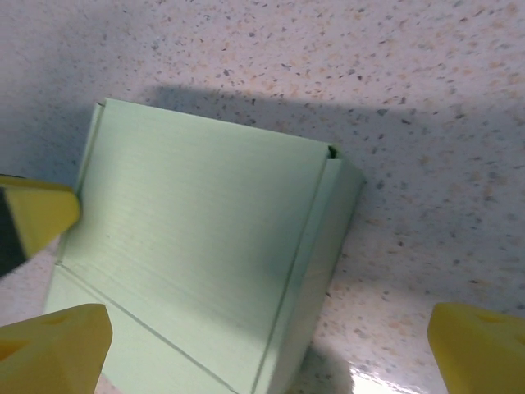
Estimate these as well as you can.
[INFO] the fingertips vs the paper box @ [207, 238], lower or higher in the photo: lower
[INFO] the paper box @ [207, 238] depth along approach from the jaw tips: 2.0 inches
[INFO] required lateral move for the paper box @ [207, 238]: left
